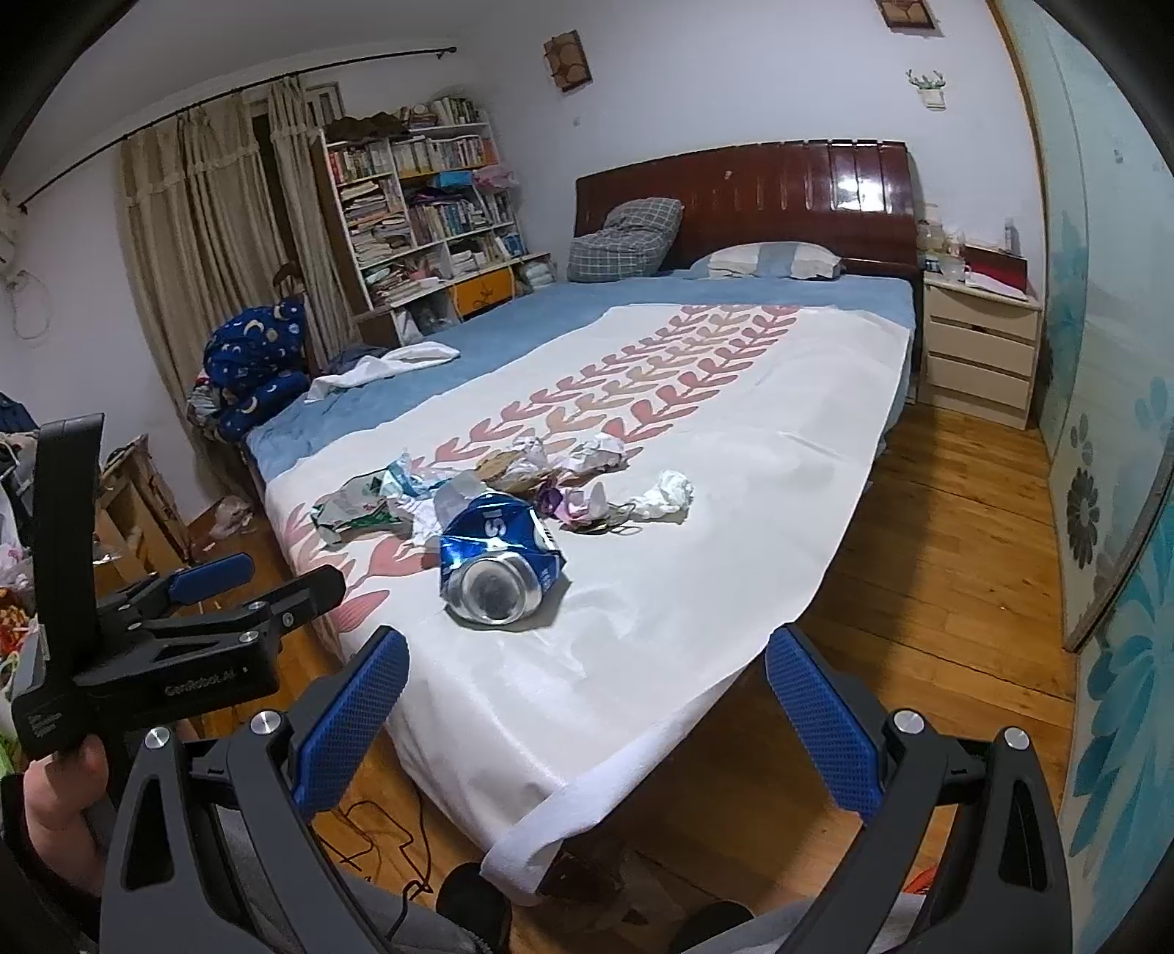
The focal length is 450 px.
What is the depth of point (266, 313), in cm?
150.2
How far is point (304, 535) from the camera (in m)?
0.524
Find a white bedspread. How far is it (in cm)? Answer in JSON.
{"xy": [527, 730], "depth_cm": 25.5}
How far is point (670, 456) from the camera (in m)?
0.536
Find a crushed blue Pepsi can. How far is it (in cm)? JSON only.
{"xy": [503, 561], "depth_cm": 31.4}
